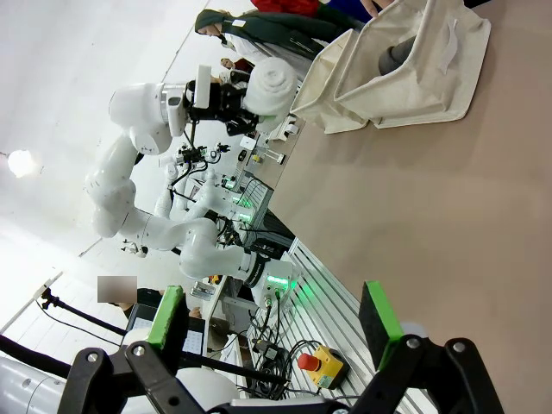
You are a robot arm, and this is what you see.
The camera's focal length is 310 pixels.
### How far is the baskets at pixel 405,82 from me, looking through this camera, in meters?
I'd estimate 0.391 m.

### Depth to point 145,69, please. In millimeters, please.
I'd say 3904 mm.

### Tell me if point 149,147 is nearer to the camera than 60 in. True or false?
True.

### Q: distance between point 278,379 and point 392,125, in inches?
That's roughly 27.2 in.

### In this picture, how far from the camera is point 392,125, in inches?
It's about 22.5 in away.

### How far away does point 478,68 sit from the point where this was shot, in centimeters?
The camera is 37.2 cm from point 478,68.

